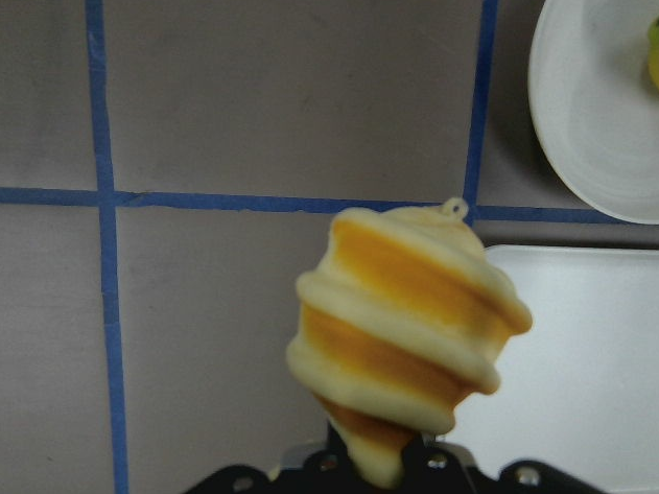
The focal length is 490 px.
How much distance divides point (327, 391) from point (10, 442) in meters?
0.33

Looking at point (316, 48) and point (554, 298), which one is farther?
point (554, 298)

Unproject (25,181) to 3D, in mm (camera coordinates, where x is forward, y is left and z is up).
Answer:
(298, 186, 40)

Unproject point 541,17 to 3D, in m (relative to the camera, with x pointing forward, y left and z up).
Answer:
(0.282, -0.124, 0.134)

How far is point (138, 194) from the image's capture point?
30.7cm

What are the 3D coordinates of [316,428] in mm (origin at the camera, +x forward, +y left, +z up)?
(360, 9, -135)

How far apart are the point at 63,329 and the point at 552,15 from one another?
0.37 metres

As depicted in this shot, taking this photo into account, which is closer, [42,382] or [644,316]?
[42,382]

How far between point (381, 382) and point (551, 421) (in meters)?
0.32

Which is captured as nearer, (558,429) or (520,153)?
(520,153)

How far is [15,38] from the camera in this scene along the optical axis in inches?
10.99

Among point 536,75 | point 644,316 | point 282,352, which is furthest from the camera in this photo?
point 644,316

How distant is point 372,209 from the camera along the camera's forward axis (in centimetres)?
32.6

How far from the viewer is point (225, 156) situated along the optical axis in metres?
0.31

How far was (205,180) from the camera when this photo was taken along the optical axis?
31.0 centimetres

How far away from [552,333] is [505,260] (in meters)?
0.07

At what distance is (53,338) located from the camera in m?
0.32

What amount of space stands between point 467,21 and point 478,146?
0.08m

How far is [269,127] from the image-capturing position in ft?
1.01

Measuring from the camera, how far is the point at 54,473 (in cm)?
34.6

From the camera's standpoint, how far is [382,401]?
0.12 m

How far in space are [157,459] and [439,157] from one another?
292 mm

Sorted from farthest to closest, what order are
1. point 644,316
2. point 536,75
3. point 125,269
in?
point 644,316
point 125,269
point 536,75
